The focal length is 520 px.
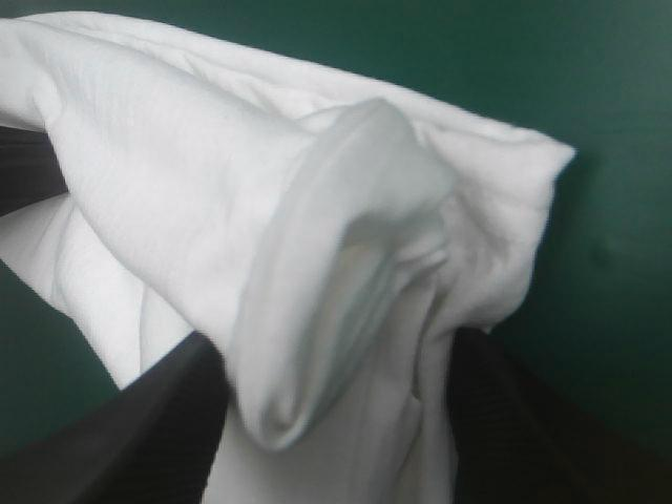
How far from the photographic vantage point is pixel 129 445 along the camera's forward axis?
0.235ft

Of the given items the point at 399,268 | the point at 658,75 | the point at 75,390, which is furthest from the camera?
the point at 75,390

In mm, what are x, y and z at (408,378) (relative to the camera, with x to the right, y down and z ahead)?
(16, 34, 116)

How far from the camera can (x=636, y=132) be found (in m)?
0.089

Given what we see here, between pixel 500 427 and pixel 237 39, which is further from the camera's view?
pixel 237 39

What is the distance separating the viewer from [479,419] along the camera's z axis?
0.102m

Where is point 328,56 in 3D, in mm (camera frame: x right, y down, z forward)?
(-2, -43, 129)

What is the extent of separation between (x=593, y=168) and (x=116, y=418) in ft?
0.295

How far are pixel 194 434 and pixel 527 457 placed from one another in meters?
0.058

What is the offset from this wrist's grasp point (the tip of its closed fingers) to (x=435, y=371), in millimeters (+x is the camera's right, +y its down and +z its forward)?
(21, 0, -7)

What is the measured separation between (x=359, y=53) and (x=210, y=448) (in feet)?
0.307

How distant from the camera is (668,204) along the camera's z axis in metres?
0.087

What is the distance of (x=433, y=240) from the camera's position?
0.368 feet

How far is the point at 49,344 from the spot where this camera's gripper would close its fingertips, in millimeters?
194

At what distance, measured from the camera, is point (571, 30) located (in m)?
0.094

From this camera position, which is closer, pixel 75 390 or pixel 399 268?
pixel 399 268

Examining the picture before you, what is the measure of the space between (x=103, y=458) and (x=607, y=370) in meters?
0.085

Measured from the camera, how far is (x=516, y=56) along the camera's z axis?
10.1 centimetres

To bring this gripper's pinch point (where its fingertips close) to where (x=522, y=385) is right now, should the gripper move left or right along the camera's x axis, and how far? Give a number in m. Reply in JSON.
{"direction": "right", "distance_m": 0.032}

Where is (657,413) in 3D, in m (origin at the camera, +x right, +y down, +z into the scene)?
(0.056, 0.032, 0.091)

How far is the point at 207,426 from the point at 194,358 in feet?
0.054

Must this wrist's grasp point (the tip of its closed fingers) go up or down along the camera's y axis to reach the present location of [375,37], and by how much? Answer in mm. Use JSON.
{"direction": "up", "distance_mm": 76}

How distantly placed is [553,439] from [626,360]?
1.09 inches

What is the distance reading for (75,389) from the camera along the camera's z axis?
0.794 ft

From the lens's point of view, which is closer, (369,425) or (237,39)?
(369,425)

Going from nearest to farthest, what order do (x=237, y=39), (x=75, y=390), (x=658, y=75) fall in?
(x=658, y=75) < (x=237, y=39) < (x=75, y=390)

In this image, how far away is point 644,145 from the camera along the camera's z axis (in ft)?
0.290
